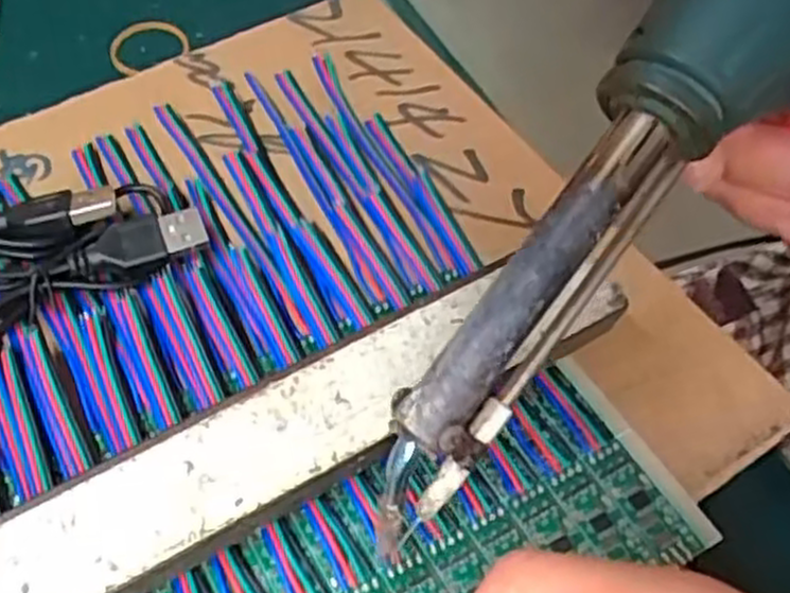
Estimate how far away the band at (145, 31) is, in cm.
34.8
